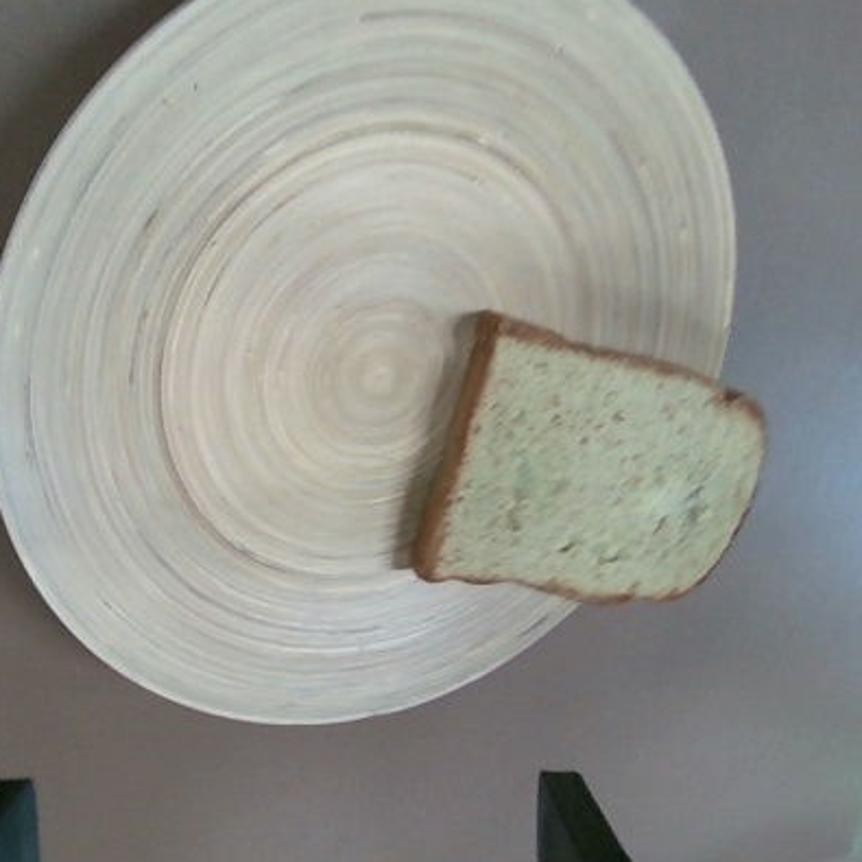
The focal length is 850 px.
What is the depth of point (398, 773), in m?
0.468
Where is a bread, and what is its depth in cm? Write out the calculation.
Position in the image: (596, 474)
Endpoints: (563, 595), (630, 355)
Span in the image = √((630 - 563)² + (595 - 355)²) = 249 px
Real span ≈ 10.9 cm
Distance from the camera = focal length × real span / span in the image = 850 × 10.9 / 249 = 37.2 cm
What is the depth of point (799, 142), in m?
0.392
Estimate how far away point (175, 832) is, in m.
0.420
